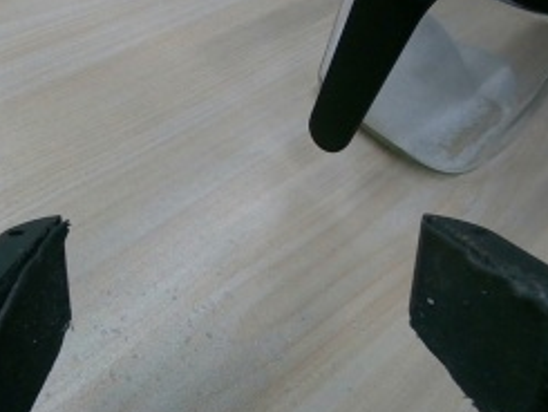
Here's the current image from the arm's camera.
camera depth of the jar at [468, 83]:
0.155 m
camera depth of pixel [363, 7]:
0.127 m
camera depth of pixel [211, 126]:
0.180 m
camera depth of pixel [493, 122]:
0.166 m
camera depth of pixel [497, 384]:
0.081 m
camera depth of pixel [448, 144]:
0.174 m
